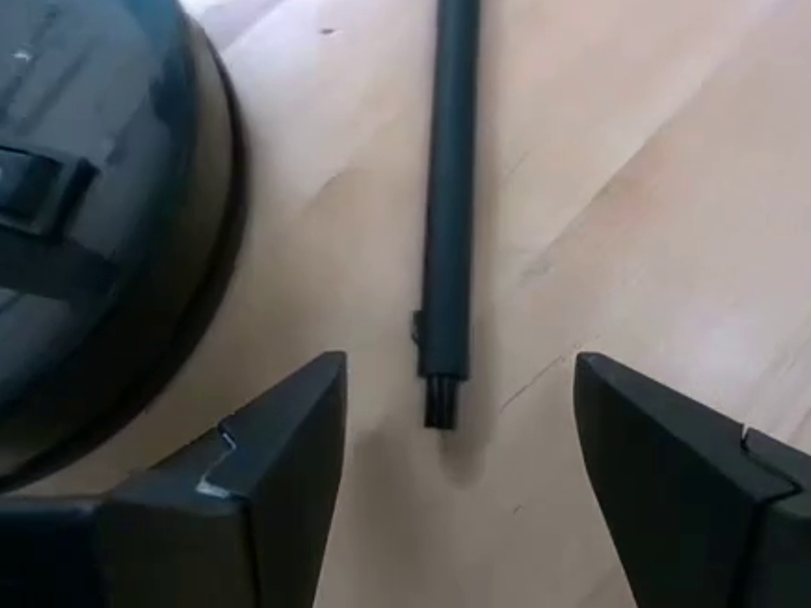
What lateral and vertical jog brings the TCP onto the line toward the thin black pen?
A) left by 0.3 centimeters, then up by 3.6 centimeters
B) left by 0.3 centimeters, then down by 3.6 centimeters
Answer:
A
